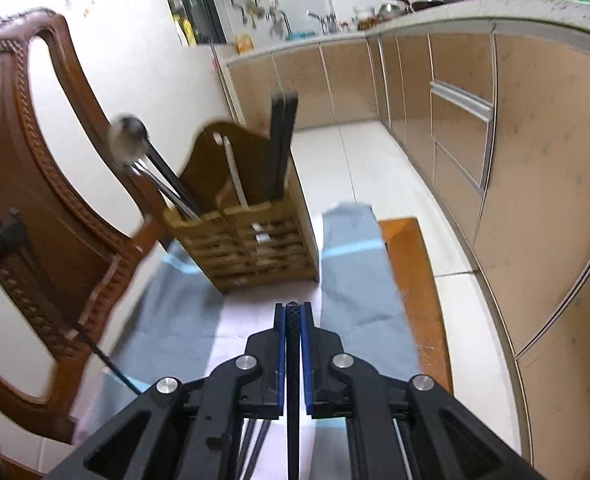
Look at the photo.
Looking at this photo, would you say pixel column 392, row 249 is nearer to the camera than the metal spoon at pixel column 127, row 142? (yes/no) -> no
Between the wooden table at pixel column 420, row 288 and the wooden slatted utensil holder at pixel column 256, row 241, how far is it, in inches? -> They're about 7.6in apart.
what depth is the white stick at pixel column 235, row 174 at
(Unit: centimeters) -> Somewhere near 26.9cm.
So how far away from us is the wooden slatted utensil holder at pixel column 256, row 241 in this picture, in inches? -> 10.8in or so.
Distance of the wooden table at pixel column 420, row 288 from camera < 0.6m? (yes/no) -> yes
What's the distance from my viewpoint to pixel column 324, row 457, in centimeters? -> Somewhere near 15.7cm.
